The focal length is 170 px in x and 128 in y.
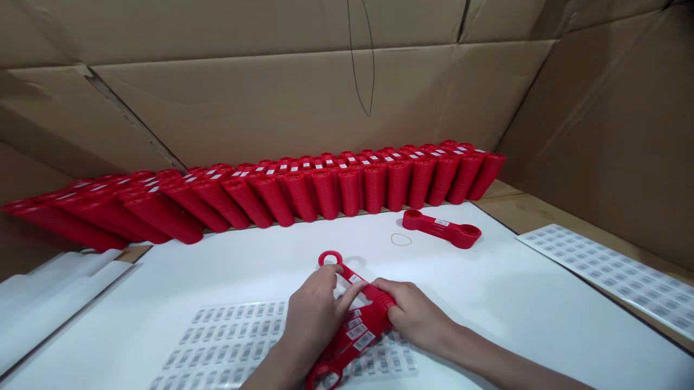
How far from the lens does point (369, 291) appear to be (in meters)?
0.25

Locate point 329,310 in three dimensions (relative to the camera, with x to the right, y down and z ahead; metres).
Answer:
(-0.028, 0.189, 0.212)

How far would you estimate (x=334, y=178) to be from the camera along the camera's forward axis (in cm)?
41.0

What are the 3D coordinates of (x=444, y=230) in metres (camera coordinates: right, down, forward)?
(0.192, 0.105, 0.369)

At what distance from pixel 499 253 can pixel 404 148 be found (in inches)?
15.31

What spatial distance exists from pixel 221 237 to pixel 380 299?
43.5 centimetres

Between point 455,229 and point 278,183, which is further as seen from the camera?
point 278,183

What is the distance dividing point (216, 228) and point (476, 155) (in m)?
0.69

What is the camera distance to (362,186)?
43.5 centimetres

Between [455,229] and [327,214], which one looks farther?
[327,214]

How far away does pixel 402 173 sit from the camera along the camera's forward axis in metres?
0.41

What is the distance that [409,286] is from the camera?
23.0 centimetres

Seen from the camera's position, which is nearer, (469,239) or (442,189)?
(469,239)

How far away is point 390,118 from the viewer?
472mm

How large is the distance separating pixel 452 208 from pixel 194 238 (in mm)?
682

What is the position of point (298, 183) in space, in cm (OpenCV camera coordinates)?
(-12.0, -2.7, 38.7)

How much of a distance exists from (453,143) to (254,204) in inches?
22.95

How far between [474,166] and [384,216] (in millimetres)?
270

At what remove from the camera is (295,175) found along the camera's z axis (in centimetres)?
38.9

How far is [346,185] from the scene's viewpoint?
0.41m

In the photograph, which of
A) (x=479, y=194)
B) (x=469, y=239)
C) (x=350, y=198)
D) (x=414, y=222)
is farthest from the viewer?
(x=479, y=194)

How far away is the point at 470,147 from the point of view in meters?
0.48

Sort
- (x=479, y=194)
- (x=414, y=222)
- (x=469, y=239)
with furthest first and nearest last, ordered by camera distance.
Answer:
(x=479, y=194), (x=414, y=222), (x=469, y=239)
